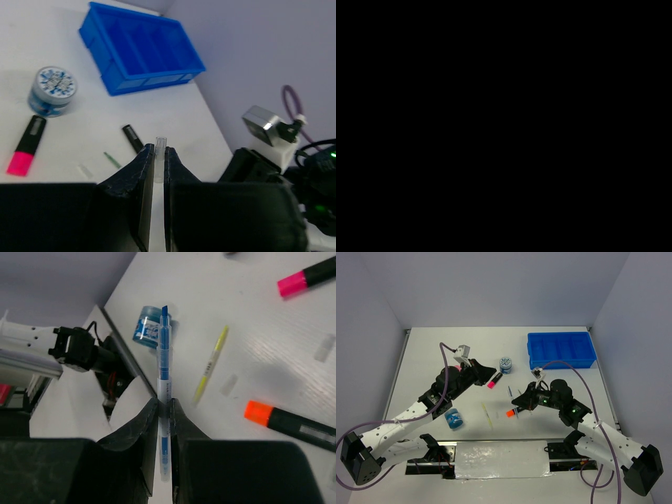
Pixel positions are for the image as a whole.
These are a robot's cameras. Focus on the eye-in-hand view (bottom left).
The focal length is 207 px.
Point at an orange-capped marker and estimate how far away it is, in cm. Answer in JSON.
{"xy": [291, 422], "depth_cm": 23.5}
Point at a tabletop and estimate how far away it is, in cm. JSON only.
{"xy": [273, 331], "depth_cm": 28.9}
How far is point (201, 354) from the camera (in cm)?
36.3
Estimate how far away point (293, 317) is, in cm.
27.6
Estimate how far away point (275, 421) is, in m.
0.24
